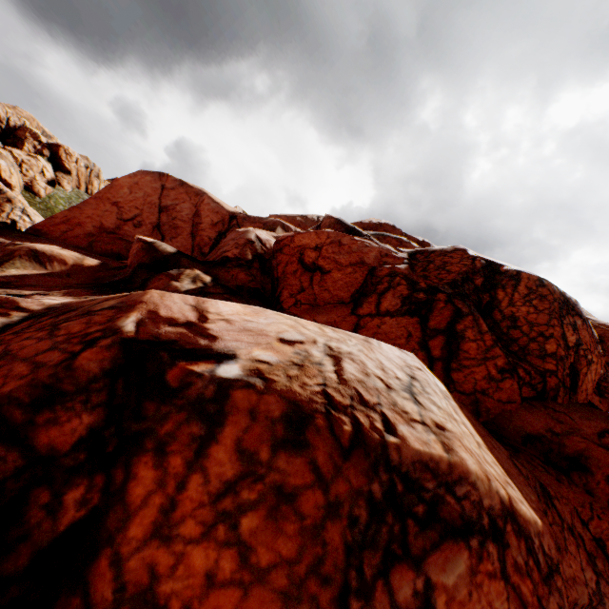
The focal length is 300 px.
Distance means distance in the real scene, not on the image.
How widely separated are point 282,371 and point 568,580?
857cm

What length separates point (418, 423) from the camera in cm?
503

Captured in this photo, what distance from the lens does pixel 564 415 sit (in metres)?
12.0

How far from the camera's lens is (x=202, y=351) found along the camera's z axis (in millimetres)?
4707

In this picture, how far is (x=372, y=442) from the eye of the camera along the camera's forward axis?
409 centimetres

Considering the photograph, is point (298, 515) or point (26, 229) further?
point (26, 229)

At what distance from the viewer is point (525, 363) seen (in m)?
13.0

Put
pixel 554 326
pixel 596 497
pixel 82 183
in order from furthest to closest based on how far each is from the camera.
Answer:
pixel 82 183
pixel 554 326
pixel 596 497

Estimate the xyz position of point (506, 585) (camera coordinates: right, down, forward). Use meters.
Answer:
(2.96, 4.12, 4.46)

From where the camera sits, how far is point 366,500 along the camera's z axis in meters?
3.71

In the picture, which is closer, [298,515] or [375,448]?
[298,515]

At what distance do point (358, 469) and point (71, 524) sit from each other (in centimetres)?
352

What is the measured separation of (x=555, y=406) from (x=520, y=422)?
6.28ft

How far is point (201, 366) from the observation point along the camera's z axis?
4.30 metres

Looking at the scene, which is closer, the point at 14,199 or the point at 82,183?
the point at 14,199

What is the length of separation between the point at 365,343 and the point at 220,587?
4.93m

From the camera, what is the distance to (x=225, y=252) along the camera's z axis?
1864cm

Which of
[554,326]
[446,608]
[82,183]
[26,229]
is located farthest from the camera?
[82,183]

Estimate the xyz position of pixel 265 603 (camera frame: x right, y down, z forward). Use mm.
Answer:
(-397, 3081, 3135)

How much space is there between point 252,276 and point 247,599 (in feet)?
48.6

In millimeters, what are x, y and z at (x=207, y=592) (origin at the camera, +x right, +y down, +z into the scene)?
(-1030, 3069, 3246)

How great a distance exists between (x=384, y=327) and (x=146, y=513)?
36.2ft

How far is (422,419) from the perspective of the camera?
5254 millimetres
